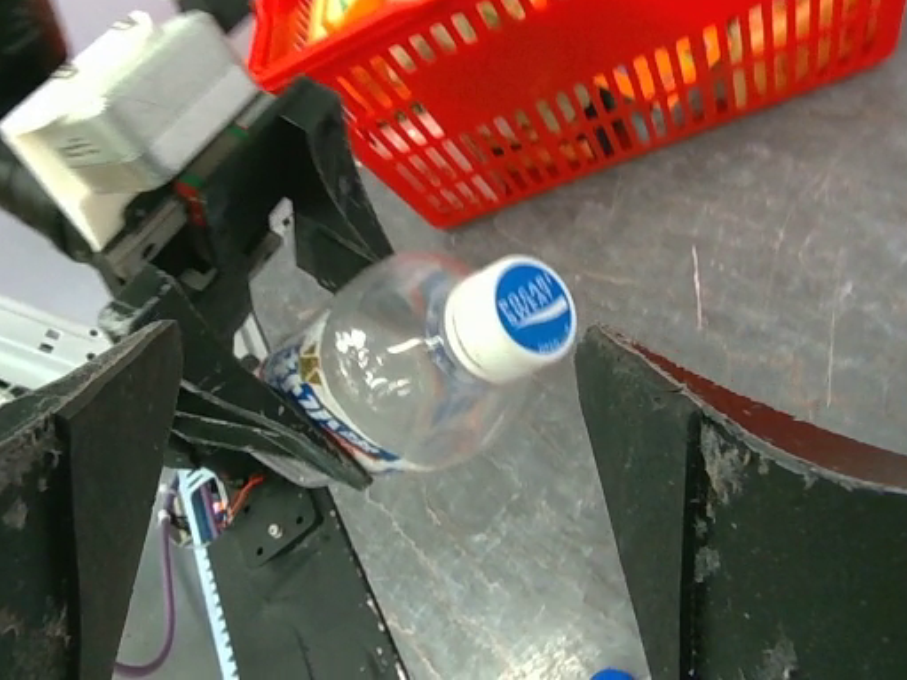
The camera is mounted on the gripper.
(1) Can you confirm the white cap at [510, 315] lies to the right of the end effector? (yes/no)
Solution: yes
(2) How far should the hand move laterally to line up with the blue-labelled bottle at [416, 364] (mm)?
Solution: That's 11 mm to the right.
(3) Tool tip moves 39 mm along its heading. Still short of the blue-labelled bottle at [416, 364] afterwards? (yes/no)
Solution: no
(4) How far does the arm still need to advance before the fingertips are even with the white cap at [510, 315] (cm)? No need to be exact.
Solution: 2 cm ahead.
